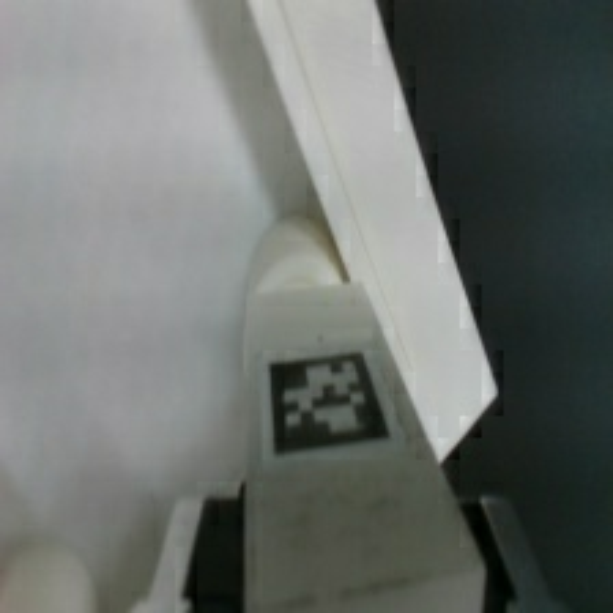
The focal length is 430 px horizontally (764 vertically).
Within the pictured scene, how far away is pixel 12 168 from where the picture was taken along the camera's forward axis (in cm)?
13.6

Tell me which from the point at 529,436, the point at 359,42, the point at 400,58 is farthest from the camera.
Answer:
the point at 529,436

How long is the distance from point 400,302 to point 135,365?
92 millimetres

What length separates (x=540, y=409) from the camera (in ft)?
0.57

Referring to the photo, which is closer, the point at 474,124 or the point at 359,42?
the point at 359,42

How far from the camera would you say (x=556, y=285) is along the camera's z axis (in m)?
0.16

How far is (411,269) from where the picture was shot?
12.7 centimetres

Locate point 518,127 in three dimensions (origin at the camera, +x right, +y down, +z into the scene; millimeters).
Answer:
(72, -34, 151)

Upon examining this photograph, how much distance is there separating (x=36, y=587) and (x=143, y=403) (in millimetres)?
49

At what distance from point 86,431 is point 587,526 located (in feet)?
0.67

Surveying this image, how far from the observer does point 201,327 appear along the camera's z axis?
0.494 feet

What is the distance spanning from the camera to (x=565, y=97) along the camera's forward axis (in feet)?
0.50

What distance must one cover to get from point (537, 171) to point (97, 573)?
0.18 metres

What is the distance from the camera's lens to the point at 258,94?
0.454 feet

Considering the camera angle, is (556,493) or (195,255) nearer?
(195,255)

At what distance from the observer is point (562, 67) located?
5.88 inches

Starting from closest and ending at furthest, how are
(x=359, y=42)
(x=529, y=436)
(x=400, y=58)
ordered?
(x=359, y=42) → (x=400, y=58) → (x=529, y=436)

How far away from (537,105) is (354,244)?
0.08 metres

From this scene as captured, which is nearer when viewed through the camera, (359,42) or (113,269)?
(359,42)

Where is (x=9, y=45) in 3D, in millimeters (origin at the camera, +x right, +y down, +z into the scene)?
(-90, -43, 129)

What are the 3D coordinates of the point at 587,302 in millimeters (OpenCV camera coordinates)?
(106, 0, 166)

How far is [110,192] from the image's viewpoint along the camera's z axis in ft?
0.46

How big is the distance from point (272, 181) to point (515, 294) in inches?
3.70
